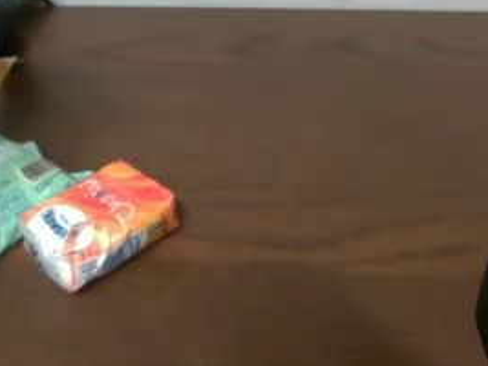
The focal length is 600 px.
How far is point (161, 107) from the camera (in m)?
0.449
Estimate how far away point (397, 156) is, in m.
0.389
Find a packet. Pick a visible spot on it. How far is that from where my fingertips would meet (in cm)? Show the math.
Where the fingertips would meet: at (163, 318), depth ~ 9.5 cm
Packet: at (90, 227), depth ~ 30.0 cm
Ahead = object depth - fingertip depth = 30.0 - 9.5 = 20.5 cm
Right of the fingertips ~ -3.7 cm
Down from the fingertips ~ 3.0 cm
Straight-line distance = sqrt(ahead**2 + right**2 + down**2) = sqrt(20.5**2 + (-3.7)**2 + 3.0**2) = 21.0 cm
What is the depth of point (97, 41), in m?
0.549
